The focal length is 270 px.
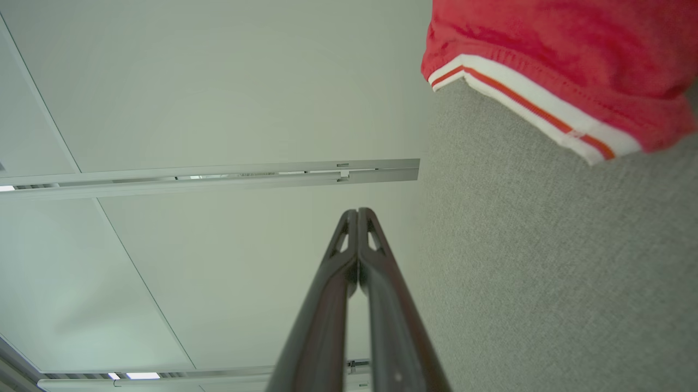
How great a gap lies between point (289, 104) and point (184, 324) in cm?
105.7

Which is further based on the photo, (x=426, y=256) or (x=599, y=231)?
(x=426, y=256)

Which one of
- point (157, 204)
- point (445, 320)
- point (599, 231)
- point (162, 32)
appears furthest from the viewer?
point (157, 204)

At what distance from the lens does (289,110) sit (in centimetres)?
71.3

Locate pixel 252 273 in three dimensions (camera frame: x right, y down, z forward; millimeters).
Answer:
(-357, 295, 994)

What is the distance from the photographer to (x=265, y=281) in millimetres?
1019

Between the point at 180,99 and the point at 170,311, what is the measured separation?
0.89 meters

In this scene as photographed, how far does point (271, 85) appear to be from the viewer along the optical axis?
26.68 inches

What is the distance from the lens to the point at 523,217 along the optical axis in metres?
0.18

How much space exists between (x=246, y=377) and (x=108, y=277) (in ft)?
2.74

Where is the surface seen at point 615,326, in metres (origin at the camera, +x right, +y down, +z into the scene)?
(0.131, 0.065, 0.124)

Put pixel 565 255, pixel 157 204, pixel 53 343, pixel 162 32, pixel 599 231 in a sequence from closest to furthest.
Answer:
pixel 599 231 < pixel 565 255 < pixel 162 32 < pixel 157 204 < pixel 53 343

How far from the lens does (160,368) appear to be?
51.41 inches

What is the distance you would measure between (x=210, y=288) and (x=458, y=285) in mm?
1022

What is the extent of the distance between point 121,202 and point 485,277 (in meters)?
1.01

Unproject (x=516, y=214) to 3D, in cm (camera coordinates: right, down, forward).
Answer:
(12.2, 1.5, 19.2)

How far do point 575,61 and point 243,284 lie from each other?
3.659 ft

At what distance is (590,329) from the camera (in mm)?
138

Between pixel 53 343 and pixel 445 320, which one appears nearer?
pixel 445 320

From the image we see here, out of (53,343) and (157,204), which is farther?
(53,343)

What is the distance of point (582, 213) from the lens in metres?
0.14

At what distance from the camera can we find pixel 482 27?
0.14 meters

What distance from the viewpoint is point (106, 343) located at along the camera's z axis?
46.33 inches
